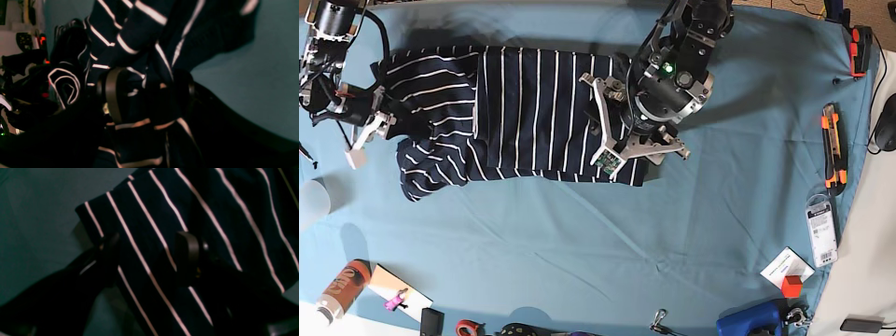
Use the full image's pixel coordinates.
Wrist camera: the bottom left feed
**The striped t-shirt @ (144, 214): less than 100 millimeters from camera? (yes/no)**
No

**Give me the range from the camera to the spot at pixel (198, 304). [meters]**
Approximately 0.147 meters

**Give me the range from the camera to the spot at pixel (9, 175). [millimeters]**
Approximately 172 millimeters

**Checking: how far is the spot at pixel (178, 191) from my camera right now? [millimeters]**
Approximately 150 millimeters

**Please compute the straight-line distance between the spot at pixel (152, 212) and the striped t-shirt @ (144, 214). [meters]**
Approximately 0.009 meters

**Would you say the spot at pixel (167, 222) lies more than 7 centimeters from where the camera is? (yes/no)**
Yes

